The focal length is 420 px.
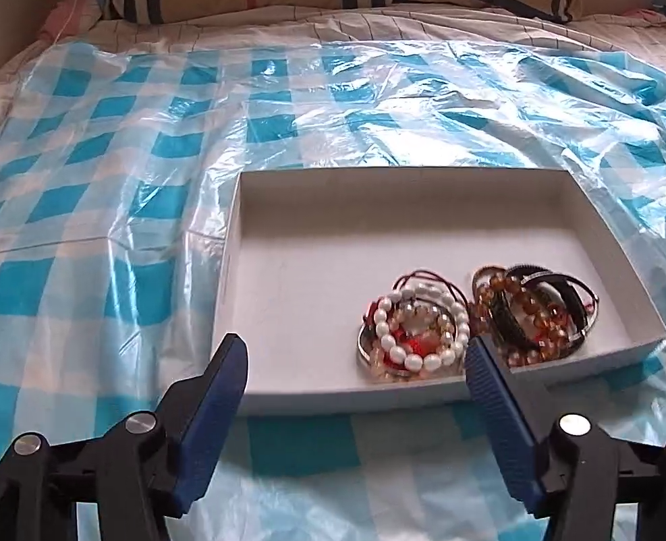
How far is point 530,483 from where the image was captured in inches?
2.66

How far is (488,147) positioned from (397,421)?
318mm

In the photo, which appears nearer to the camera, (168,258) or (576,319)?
(576,319)

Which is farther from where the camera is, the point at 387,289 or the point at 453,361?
the point at 387,289

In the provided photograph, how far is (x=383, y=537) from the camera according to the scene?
17.2cm

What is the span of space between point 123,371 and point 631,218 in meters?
0.407

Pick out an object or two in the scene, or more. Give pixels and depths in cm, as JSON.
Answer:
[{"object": "white tray", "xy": [248, 235], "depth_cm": 31.4}, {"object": "bed", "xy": [100, 200], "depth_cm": 32.8}]

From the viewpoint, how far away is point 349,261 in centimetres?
29.9

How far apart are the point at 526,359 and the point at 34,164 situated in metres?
0.527

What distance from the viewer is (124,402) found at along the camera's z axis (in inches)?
8.62

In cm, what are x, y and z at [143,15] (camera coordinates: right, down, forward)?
(-42.6, -54.4, 71.6)

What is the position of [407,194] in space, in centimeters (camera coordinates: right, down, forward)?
(6.1, -6.2, 33.2)

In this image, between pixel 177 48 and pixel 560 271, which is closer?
pixel 560 271

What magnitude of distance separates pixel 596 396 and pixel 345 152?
1.015 feet

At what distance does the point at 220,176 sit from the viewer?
0.366 meters

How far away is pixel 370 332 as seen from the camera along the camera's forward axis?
0.255 meters

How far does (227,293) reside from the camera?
0.840 ft

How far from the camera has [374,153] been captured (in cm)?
39.8
